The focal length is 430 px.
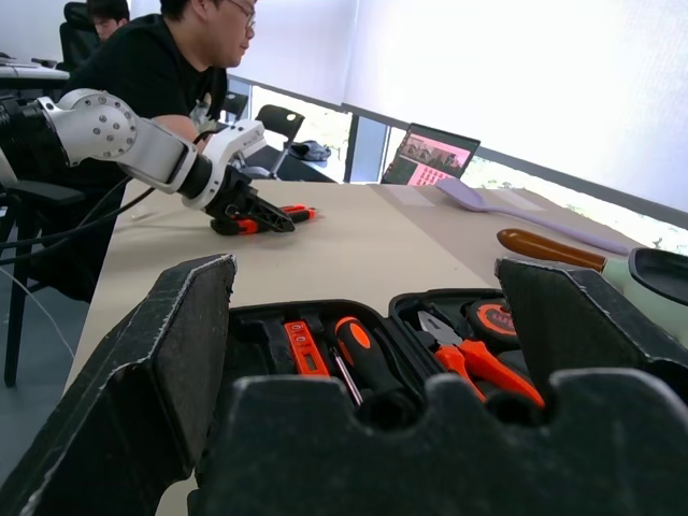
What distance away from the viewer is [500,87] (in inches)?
43.58

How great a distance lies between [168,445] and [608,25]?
110.8 cm

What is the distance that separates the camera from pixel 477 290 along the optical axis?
1.270 ft

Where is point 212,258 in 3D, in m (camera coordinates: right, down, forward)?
(-0.028, 0.001, 0.093)

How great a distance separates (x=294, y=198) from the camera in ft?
2.135

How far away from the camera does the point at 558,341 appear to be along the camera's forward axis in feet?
0.254

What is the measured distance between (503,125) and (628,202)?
375 millimetres

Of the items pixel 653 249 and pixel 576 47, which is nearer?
pixel 653 249

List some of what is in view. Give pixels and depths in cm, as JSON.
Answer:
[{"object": "person", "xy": [161, 65], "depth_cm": 88.8}]

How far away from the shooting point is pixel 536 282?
8.6cm

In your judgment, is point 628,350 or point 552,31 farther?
point 552,31

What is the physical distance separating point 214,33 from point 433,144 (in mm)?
589

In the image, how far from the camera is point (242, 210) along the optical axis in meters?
0.481

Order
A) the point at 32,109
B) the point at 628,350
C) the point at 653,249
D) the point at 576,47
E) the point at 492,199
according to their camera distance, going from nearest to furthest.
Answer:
the point at 628,350 < the point at 32,109 < the point at 653,249 < the point at 492,199 < the point at 576,47

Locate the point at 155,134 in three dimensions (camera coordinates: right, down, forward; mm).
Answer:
(-173, -110, 396)

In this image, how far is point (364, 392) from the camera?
0.870 ft

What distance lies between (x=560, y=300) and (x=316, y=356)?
0.733ft

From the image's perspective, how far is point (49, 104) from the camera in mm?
340
